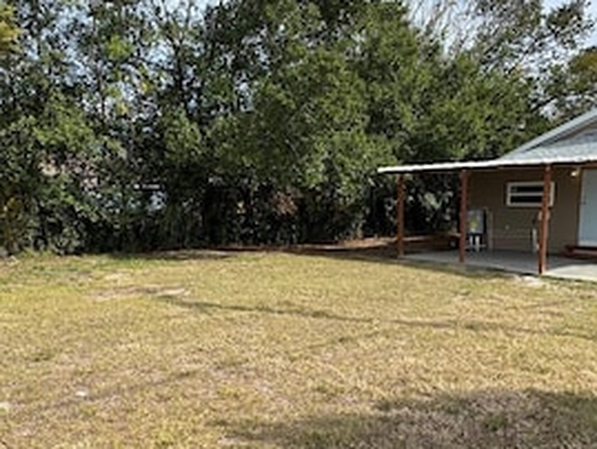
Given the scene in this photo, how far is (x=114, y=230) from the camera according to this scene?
13.9m

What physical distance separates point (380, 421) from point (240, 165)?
32.4 feet

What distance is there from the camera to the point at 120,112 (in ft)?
44.8

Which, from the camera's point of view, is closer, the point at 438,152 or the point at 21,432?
the point at 21,432

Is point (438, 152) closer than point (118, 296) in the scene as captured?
No

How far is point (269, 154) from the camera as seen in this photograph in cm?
1278

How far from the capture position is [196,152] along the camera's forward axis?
13648 mm

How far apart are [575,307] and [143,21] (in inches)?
436

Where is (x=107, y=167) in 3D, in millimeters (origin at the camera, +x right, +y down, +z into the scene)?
(-4462, -1266, 13536)

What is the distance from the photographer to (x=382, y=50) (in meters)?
14.8

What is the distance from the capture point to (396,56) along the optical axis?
15.0 metres

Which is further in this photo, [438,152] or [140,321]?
[438,152]

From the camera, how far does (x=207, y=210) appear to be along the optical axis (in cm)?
1579

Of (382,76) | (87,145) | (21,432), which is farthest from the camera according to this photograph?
(382,76)

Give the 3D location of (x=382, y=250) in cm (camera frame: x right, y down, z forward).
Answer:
(206, 71, 1514)

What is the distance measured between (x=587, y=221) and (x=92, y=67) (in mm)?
11076

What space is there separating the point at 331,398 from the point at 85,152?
34.2 feet

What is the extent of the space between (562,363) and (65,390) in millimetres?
3986

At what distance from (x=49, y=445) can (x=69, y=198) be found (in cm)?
1033

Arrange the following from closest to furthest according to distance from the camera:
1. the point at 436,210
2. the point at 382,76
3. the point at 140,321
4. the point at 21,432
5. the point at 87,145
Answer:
the point at 21,432 < the point at 140,321 < the point at 87,145 < the point at 382,76 < the point at 436,210

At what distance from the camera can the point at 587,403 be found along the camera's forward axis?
4046 mm

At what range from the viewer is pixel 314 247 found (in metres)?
15.8

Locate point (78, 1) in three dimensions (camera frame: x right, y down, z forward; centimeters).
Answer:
(-479, -475, 1289)
